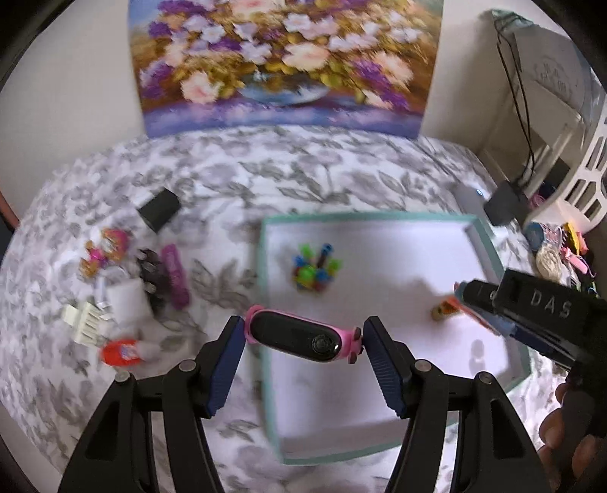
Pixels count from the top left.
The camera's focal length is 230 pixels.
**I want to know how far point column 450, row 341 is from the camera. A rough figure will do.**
20 centimetres.

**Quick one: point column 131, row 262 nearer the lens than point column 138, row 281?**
No.

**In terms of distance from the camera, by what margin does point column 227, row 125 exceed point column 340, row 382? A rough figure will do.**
21 centimetres.

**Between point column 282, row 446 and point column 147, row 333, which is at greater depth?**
Point column 147, row 333.

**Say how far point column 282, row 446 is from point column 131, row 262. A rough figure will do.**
27 centimetres.

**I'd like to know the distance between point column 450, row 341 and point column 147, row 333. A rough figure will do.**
32 centimetres.

